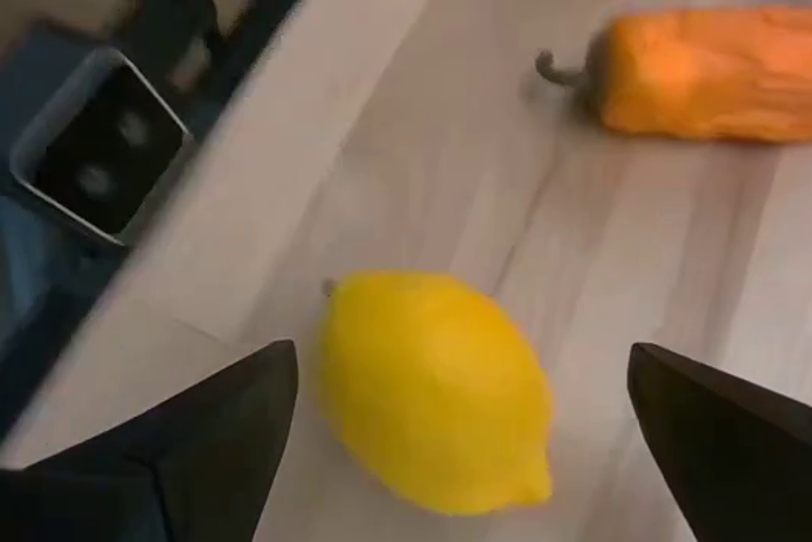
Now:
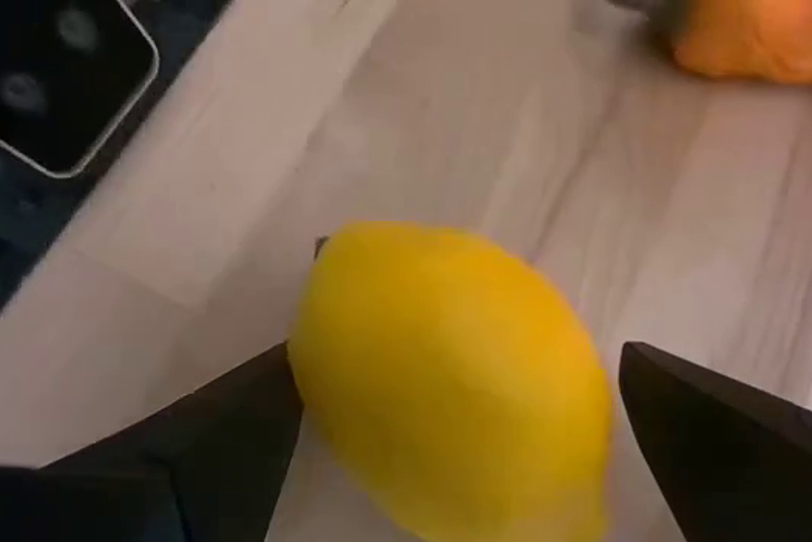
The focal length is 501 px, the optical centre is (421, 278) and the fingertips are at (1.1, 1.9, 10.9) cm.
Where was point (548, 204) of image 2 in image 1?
[507, 243]
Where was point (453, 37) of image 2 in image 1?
[425, 112]
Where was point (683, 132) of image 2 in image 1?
[612, 180]
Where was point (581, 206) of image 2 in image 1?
[533, 243]
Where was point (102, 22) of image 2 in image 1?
[149, 119]
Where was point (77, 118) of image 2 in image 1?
[128, 193]
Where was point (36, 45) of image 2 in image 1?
[105, 143]
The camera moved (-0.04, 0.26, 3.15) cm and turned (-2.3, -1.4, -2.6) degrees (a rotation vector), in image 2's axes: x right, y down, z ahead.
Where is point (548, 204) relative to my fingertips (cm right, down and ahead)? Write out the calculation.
In image 1: (507, 243)
Lens distortion: small
Corrected for the turn = (507, 243) rotated by (2.3, 1.4, 2.6) degrees = (522, 227)
Disparity in x = 522 - 548 = -26 px
Pixels from centre = 522 - 421 = 101 px
Depth = (focal length * move right - pixels from centre * move ahead) / disparity = (501 * (-0.04) - 101 * 3.15) / (-26) = (-20.04 - 318.15) / (-26) = -338.19 / (-26) = 13.0 cm
Right of the camera = (x - centre x) * depth / focal length = (548 - 421) * 13.0 / 501 = 3.3 cm
Down from the camera = (y - centre y) * depth / focal length = (204 - 278) * 13.0 / 501 = -1.9 cm
From the fingertips = (right, down, depth) - fingertips = (3.3, -1.9, 13.0) - (1.1, 1.9, 10.9) = (2.2, -3.8, 2.1) cm
Between the fingers? no
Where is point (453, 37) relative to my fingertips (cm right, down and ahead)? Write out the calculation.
In image 1: (425, 112)
Lens distortion: small
Corrected for the turn = (425, 112) rotated by (2.3, 1.4, 2.6) degrees = (445, 90)
Disparity in y = 90 - 37 = 53 px
Pixels from centre = 90 - 278 = -188 px
Depth = (focal length * move down - pixels from centre * move ahead) / disparity = (501 * 0.26 - (-188) * 3.15) / 53 = (130.26 - (-592.2)) / 53 = 722.46 / 53 = 13.6 cm
Right of the camera = (x - centre x) * depth / focal length = (453 - 421) * 13.6 / 501 = 0.9 cm
Down from the camera = (y - centre y) * depth / focal length = (37 - 278) * 13.6 / 501 = -6.5 cm
From the fingertips = (right, down, depth) - fingertips = (0.9, -6.5, 13.6) - (1.1, 1.9, 10.9) = (-0.2, -8.4, 2.7) cm
Between the fingers? no
